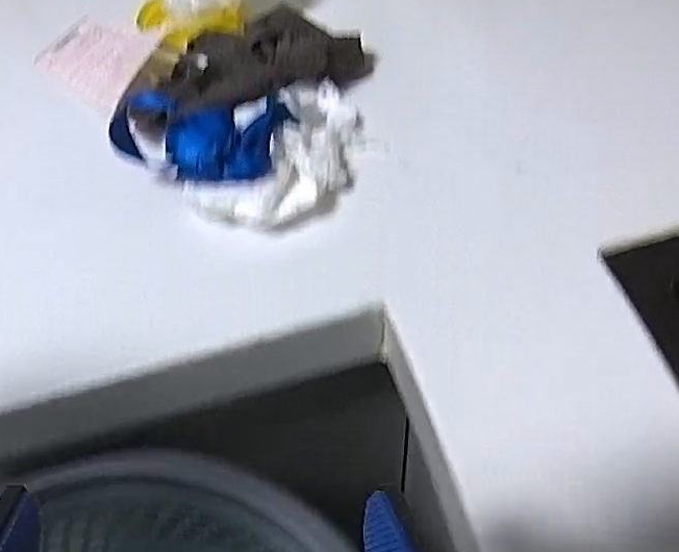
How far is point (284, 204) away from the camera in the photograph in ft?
0.897

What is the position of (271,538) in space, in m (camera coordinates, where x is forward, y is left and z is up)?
(0.281, 0.029, -0.122)

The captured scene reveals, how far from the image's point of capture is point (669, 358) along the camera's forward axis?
221mm

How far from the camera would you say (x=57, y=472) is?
0.274 meters

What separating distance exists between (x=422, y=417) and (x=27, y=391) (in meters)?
0.154

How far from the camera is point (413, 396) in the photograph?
230mm

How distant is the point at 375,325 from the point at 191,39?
21.6cm

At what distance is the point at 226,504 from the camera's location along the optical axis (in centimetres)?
27.7

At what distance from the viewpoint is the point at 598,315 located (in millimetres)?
236

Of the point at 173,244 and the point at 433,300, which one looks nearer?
the point at 433,300

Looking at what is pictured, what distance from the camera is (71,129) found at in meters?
0.346

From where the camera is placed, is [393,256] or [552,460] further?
[393,256]

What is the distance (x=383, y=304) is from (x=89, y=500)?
6.95 inches

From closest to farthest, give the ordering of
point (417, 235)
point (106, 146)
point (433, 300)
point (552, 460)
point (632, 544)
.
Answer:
point (632, 544) < point (552, 460) < point (433, 300) < point (417, 235) < point (106, 146)

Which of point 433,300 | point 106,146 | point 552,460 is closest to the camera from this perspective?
point 552,460

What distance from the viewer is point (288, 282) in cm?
25.6

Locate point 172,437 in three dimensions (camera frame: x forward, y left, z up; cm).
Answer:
(29.5, 8.0, -7.8)

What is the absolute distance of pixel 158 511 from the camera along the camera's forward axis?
0.303 metres

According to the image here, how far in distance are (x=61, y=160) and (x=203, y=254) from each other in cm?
12.4

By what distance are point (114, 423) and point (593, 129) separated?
27.2cm

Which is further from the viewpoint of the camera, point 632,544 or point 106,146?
point 106,146

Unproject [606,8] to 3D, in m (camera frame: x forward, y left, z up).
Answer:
(0.397, -0.195, 0.188)

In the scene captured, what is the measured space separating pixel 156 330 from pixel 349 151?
0.128 metres
